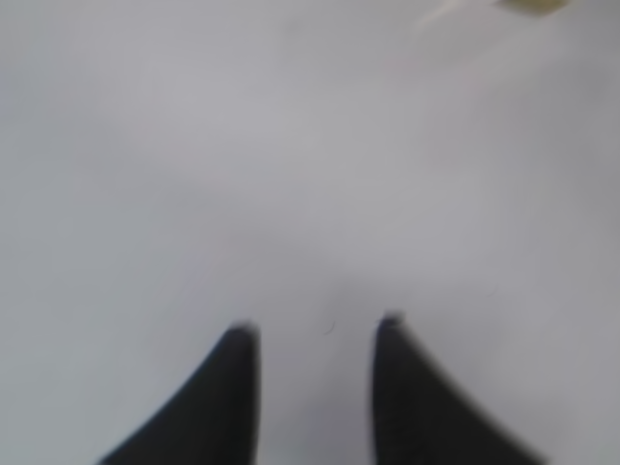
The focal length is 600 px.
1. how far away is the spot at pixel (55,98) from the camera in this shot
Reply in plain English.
Depth: 29.2 centimetres.
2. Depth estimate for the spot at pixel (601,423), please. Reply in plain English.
Close to 31.6 centimetres.
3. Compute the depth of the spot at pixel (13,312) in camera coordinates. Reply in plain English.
The spot at pixel (13,312) sits about 30.0 centimetres away.
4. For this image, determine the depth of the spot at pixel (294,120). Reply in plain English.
It's 29.7 centimetres away.
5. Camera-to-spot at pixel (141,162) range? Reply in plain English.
Approximately 29.6 centimetres.
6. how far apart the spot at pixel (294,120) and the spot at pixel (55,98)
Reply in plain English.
It comes to 11.8 centimetres.
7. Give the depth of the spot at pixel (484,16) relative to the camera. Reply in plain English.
Around 29.6 centimetres.
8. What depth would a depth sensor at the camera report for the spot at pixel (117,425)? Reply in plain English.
It's 30.6 centimetres away.
